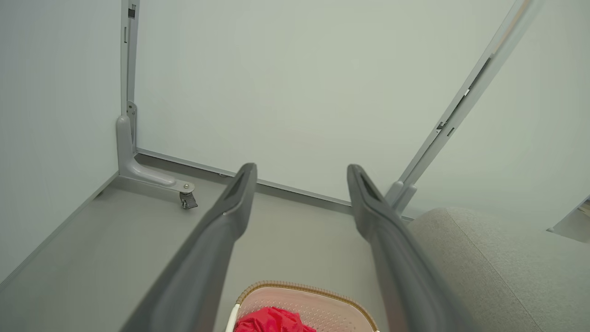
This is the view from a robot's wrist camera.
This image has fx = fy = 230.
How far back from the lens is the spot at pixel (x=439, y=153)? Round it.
about 82 centimeters
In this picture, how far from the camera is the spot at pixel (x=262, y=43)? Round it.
about 61 centimeters
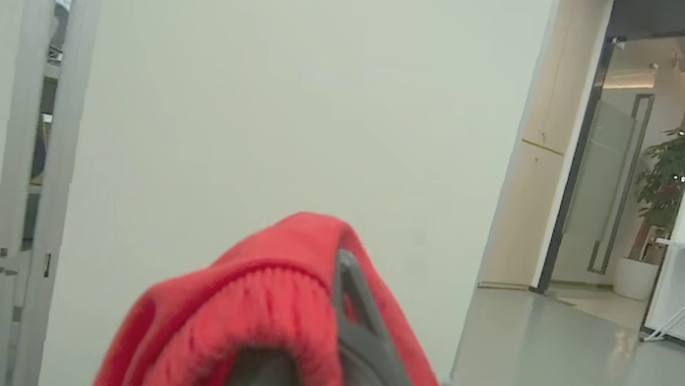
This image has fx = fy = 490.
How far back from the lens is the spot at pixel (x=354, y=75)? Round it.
about 90 centimeters
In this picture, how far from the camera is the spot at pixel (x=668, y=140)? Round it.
about 364 centimeters
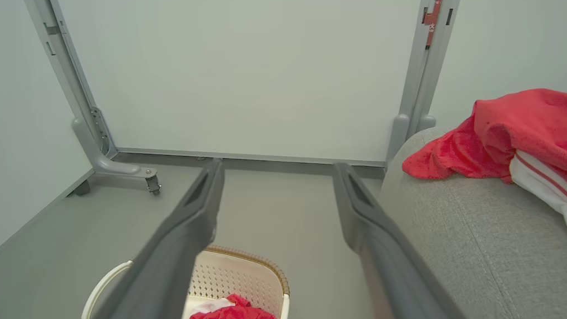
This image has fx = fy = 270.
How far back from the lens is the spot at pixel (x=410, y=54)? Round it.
about 67 centimeters
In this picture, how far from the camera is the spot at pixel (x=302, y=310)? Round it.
about 55 centimeters
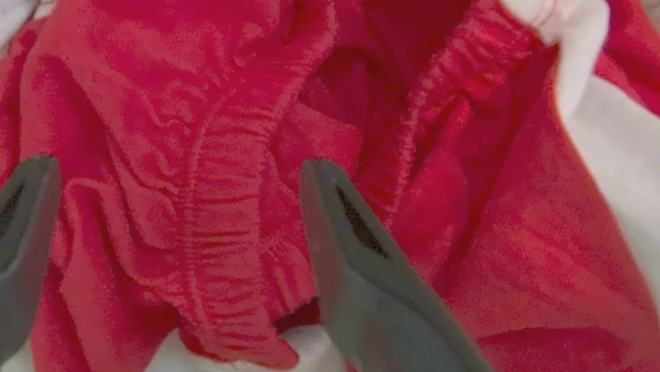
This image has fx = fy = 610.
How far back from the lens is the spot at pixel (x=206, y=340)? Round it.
about 13 centimeters
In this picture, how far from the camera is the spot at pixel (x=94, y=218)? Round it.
about 12 centimeters
